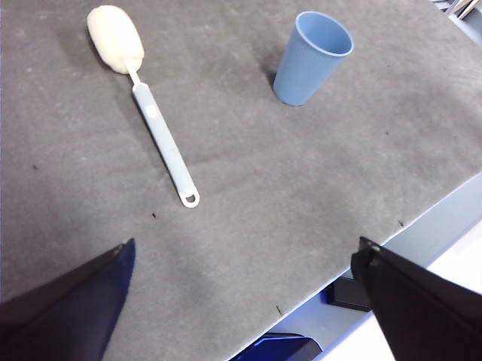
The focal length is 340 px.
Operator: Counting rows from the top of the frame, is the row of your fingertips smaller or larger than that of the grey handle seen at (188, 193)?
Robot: Larger.
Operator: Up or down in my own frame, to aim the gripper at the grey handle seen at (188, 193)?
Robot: Down.
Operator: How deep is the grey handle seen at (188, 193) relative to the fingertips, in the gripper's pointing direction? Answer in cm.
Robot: Approximately 22.7 cm.
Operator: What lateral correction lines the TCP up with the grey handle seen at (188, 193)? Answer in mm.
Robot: Left by 63 mm.
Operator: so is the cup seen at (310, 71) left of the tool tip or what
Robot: No.
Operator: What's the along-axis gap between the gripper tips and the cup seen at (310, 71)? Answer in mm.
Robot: Approximately 357 mm.
